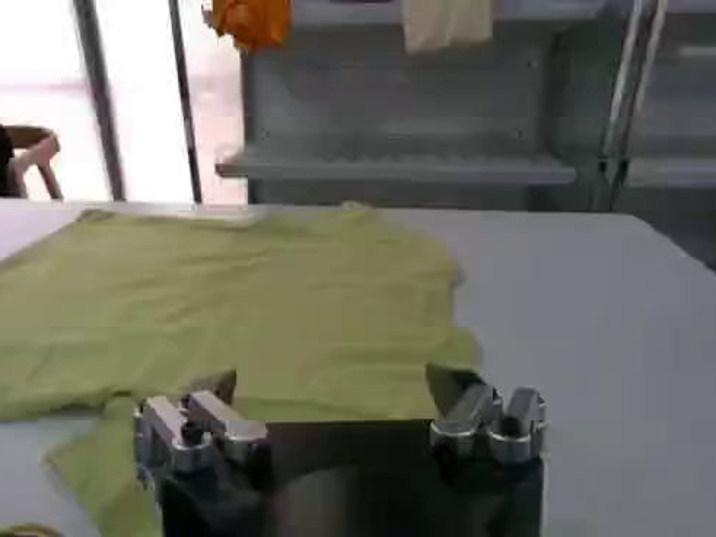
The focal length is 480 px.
The distance between the camera and the spot at (585, 108) comes out to 1191 millimetres.
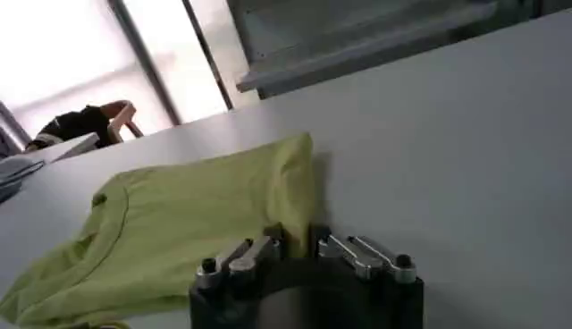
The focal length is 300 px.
The distance between the camera and the spot at (474, 129) comes out to 277 millimetres.
